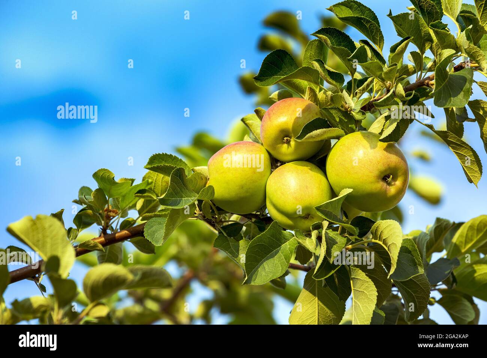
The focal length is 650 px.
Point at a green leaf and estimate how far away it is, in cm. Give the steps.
Location: (45, 239)
Endpoints: (19, 220), (74, 261)
Size in pixels = sqrt((74 - 19)**2 + (261 - 220)**2) = 69 px
True size ~ 5.0 cm
Distance = focal length * true size / size in pixels = 650 * 5.0 / 69 = 47.1 cm
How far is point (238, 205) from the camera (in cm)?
58.2
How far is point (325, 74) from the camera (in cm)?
56.5
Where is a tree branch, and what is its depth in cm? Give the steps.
Location: (79, 251)
Endpoints: (11, 278), (145, 223)
Size in pixels = sqrt((145 - 11)**2 + (278 - 223)**2) = 145 px
True size ~ 13.7 cm
Distance = focal length * true size / size in pixels = 650 * 13.7 / 145 = 61.4 cm
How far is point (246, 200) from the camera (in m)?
0.581
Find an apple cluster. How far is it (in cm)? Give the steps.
Location: (303, 176)
Endpoints: (208, 169), (408, 172)
Size in pixels = sqrt((408 - 208)**2 + (172 - 169)**2) = 200 px
True size ~ 17.5 cm
Distance = focal length * true size / size in pixels = 650 * 17.5 / 200 = 56.9 cm
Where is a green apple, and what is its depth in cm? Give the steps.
Location: (368, 171)
Endpoints: (334, 145), (401, 197)
Size in pixels = sqrt((401 - 334)**2 + (197 - 145)**2) = 85 px
True size ~ 7.3 cm
Distance = focal length * true size / size in pixels = 650 * 7.3 / 85 = 55.8 cm
